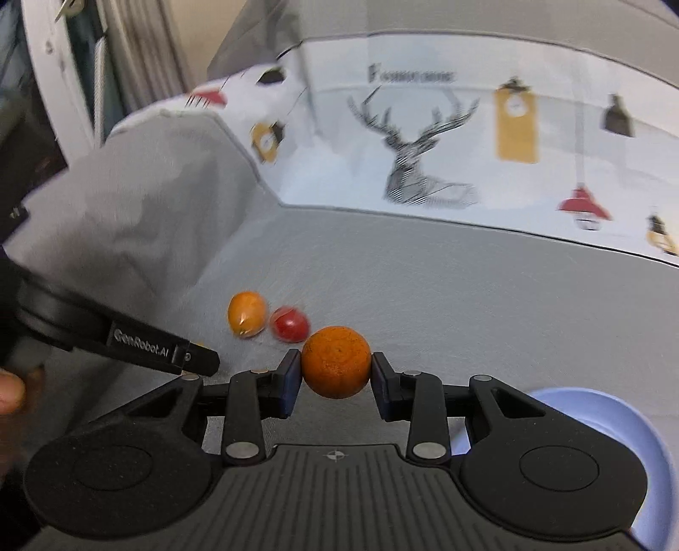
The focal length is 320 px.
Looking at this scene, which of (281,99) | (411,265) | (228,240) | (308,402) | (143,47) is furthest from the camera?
(143,47)

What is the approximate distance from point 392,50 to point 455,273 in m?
0.35

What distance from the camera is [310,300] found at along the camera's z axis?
0.959ft

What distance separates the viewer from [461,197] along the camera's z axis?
1.221ft

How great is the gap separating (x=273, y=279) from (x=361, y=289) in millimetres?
92

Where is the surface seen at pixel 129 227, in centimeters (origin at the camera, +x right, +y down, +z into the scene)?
(-19.5, -5.3, 24.8)

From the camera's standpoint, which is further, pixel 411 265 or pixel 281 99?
pixel 281 99

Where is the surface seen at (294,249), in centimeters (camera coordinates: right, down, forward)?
(-4.8, -3.9, 35.0)

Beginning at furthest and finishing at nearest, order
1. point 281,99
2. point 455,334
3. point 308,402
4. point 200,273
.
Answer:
1. point 281,99
2. point 200,273
3. point 455,334
4. point 308,402

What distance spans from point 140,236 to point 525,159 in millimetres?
468

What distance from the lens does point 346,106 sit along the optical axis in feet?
1.43

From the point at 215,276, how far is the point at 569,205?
446 millimetres

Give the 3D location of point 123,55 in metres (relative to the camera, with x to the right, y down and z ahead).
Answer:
(-0.506, -0.542, 0.468)

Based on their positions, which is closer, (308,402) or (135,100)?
(308,402)

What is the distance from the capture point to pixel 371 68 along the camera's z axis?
39.5cm

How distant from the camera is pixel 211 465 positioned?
0.05 m

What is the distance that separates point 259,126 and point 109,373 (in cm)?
34.7

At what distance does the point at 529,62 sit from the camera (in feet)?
0.99

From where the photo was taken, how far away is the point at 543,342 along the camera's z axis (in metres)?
0.22

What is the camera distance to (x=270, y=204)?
0.41m

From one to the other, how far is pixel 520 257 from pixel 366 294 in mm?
168

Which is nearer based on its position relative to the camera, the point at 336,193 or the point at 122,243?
the point at 122,243

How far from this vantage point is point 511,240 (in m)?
0.31
